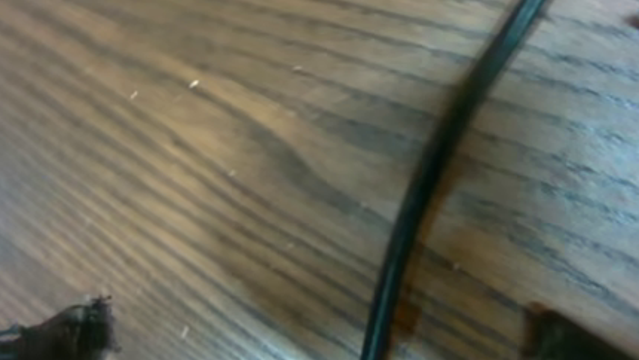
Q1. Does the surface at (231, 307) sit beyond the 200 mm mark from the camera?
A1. No

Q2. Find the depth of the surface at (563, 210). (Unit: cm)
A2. Estimated at 10.0 cm.

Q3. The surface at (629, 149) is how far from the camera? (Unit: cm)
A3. Roughly 9.6 cm from the viewpoint.

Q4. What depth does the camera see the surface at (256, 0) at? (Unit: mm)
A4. The surface at (256, 0) sits about 122 mm away.

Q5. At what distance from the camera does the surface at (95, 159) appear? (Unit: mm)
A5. About 139 mm.

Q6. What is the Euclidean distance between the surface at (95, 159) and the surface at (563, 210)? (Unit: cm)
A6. 12.2 cm or so.

